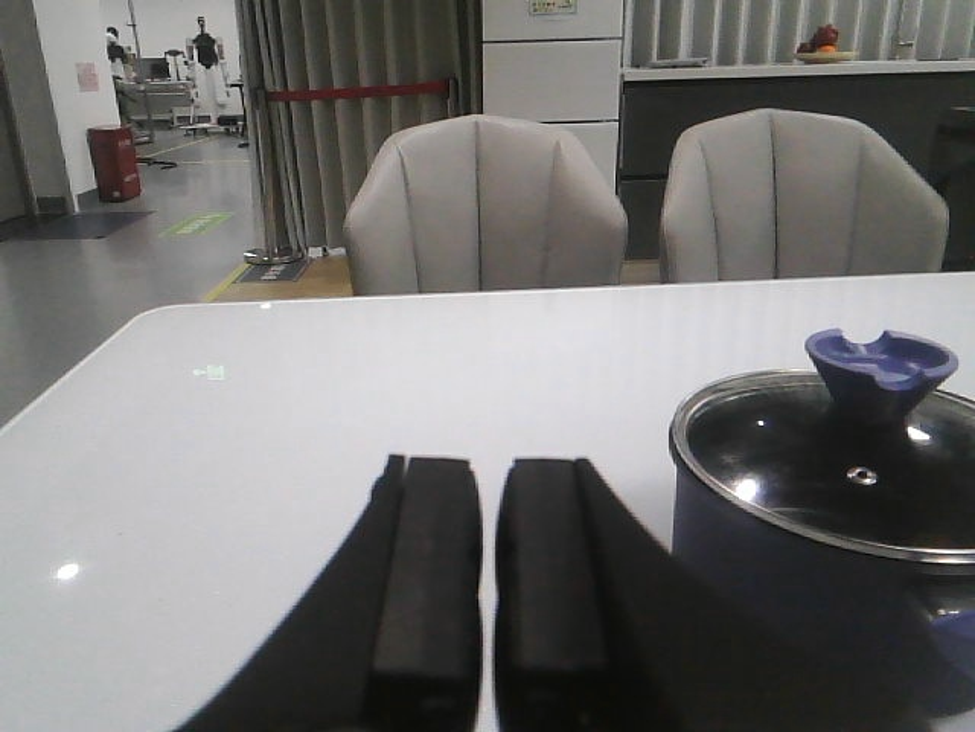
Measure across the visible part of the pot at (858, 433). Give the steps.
Actual size ≈ 13.9 cm
Edge pixels: (822, 331), (822, 651)
Size in the image = 651 − 331 = 320 px
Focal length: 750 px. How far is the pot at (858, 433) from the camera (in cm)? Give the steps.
Distance from the camera = focal length × actual size ÷ size in the image = 750 × 13.9 ÷ 320 = 32.6 cm
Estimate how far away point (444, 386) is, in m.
0.652
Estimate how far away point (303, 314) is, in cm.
82.5
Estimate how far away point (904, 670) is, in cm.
29.9
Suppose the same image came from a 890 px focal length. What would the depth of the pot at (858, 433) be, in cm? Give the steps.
Distance from the camera = focal length × actual size ÷ size in the image = 890 × 13.9 ÷ 320 = 38.7 cm
